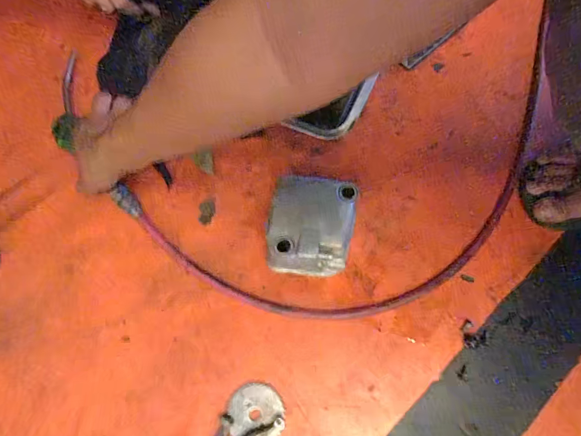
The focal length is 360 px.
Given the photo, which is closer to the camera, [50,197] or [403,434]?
[403,434]

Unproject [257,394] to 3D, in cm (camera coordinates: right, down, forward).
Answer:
(-3.5, 19.2, 39.5)

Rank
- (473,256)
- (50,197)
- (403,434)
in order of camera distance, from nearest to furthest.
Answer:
(403,434) < (473,256) < (50,197)

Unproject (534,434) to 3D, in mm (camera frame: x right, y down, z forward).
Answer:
(259, 230, 368)

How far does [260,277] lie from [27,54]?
0.493m

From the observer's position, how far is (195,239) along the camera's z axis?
0.475 metres

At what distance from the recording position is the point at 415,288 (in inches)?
16.53

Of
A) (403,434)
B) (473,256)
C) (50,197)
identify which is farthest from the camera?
(50,197)

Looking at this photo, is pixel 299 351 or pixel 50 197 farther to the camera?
pixel 50 197

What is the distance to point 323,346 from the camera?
0.411 meters

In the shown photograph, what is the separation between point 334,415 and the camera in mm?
384

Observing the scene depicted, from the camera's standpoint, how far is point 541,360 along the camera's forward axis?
393mm

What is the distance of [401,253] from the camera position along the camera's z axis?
439 mm

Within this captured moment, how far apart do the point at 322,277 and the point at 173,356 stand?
0.194m

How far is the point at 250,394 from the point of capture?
0.396 metres

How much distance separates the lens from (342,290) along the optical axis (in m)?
0.427

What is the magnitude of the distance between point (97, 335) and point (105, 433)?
0.104 meters

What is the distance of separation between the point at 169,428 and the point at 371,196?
13.95 inches

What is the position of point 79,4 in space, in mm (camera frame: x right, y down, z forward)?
(-296, -302, 539)

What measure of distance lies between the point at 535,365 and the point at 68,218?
23.45 inches

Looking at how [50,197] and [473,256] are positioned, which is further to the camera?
[50,197]

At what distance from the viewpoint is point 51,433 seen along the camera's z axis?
396 millimetres

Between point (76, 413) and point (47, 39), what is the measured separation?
1.695ft
